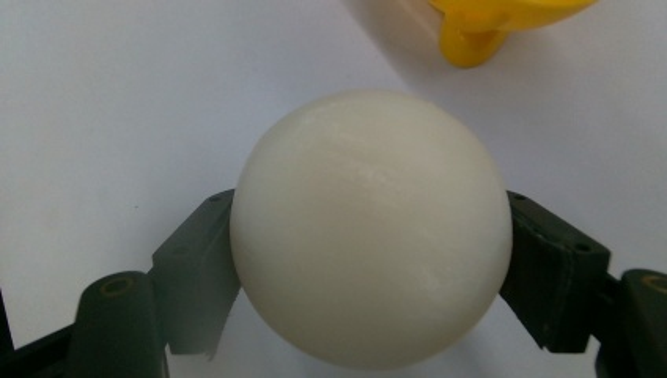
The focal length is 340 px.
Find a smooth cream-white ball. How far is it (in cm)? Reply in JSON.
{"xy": [372, 222], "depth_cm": 6.7}
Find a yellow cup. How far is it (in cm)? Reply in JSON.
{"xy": [480, 21], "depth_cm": 13.8}
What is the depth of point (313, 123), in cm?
7.2
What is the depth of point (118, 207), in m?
0.176
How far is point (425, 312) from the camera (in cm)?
6.7
